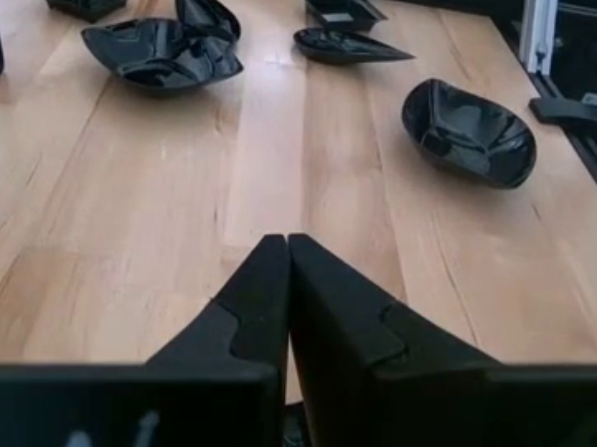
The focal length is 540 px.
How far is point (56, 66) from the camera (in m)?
0.372
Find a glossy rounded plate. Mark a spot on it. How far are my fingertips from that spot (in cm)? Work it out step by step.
Where the fingertips would meet: at (291, 263), depth ≈ 11.0 cm
Glossy rounded plate: at (470, 134), depth ≈ 34.9 cm
Forward = object depth - fingertip depth = 34.9 - 11.0 = 23.9 cm
Right of the fingertips ≈ 14.0 cm
Down from the fingertips ≈ -4.3 cm
Straight-line distance = sqrt(forward^2 + right^2 + down^2) = sqrt(23.9^2 + 14.0^2 + (-4.3)^2) = 28.0 cm
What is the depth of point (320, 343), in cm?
7.7
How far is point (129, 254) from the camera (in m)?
0.258
